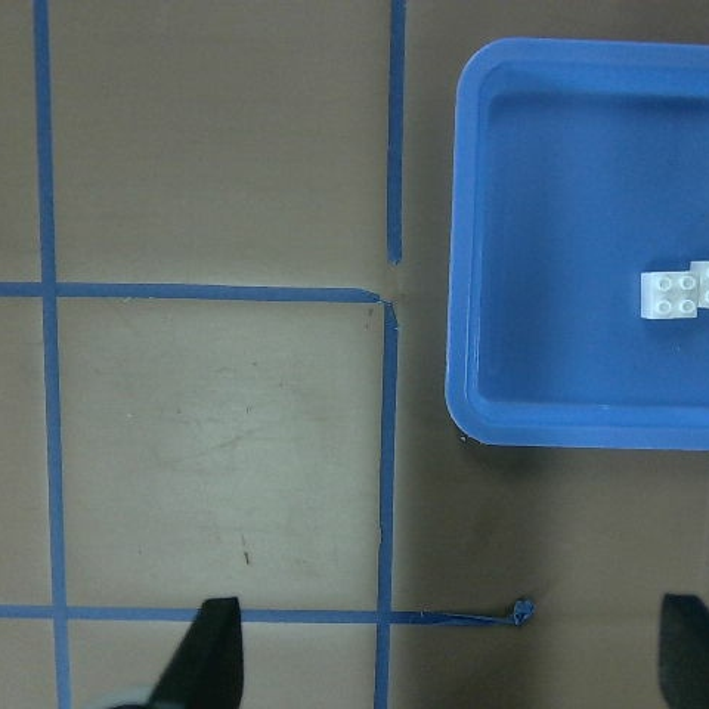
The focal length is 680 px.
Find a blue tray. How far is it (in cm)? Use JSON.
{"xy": [615, 161], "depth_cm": 47.4}
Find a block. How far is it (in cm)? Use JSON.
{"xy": [668, 291], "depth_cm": 46.4}
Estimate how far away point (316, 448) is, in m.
0.495
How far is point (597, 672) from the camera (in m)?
0.518
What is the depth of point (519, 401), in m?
0.490
